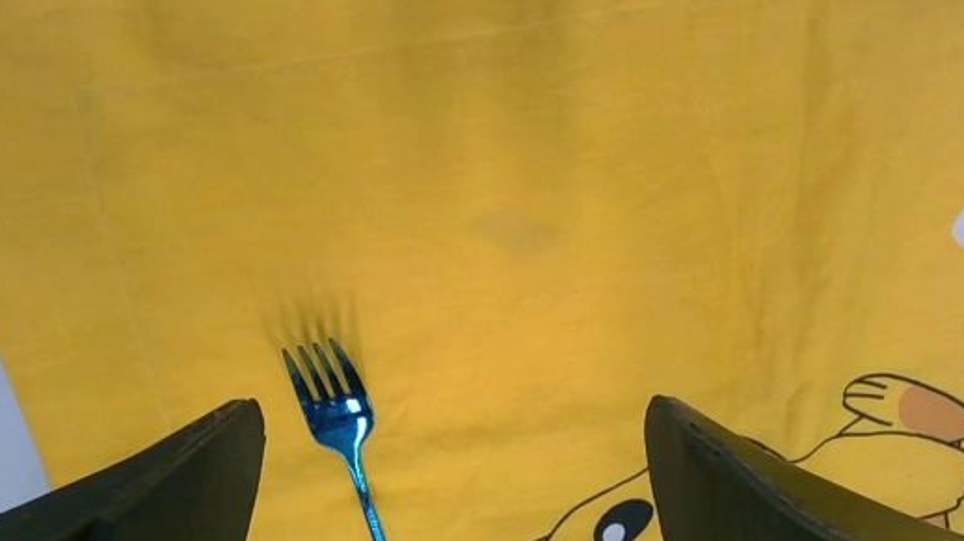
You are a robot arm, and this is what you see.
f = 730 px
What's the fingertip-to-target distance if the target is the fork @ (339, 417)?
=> approx. 121 mm
